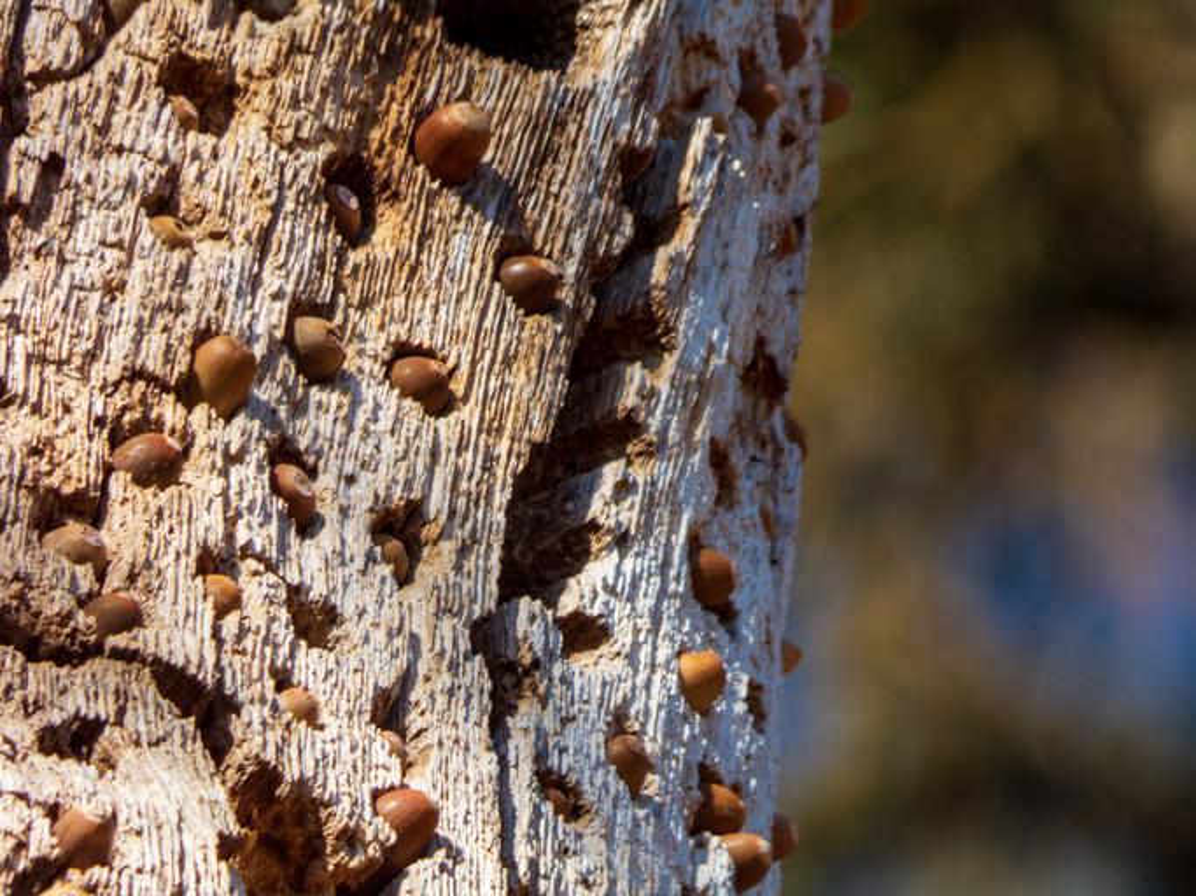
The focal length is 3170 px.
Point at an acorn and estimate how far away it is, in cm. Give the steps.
Location: (225, 373)
Endpoints: (223, 336), (225, 419)
Size in the image = √((225 − 223)² + (419 − 336)²) = 83 px
True size ≈ 1.9 cm
Distance from the camera = focal length × true size ÷ size in the image = 3170 × 1.9 ÷ 83 = 72.6 cm
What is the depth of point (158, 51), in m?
0.751
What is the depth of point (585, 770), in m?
0.768
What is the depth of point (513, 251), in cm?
79.3
